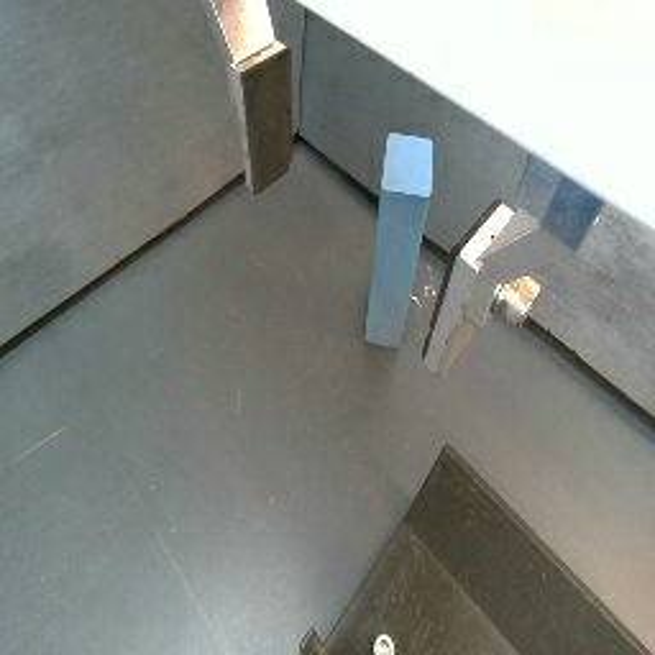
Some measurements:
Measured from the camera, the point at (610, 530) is 0.23 m away.
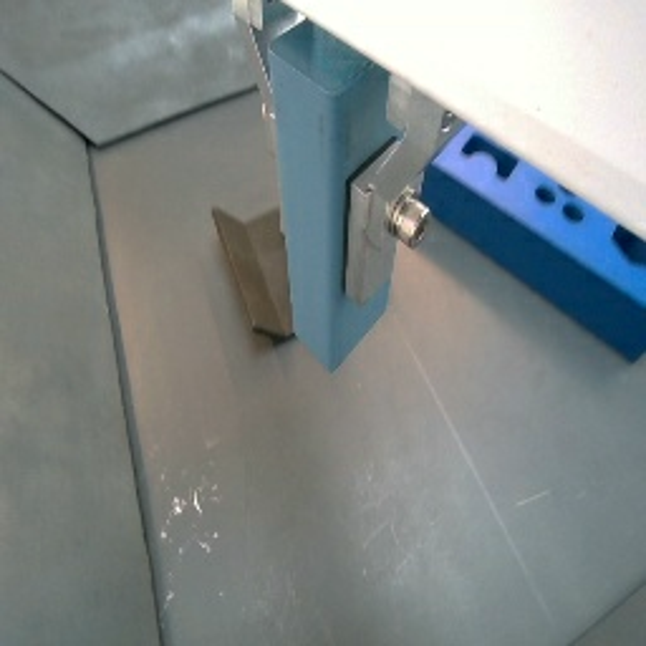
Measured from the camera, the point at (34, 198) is 0.39 m away.
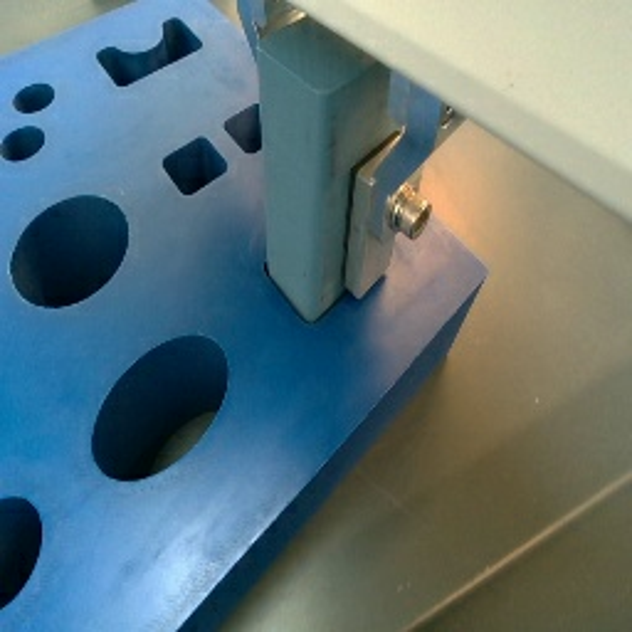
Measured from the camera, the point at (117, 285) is 0.15 m away.
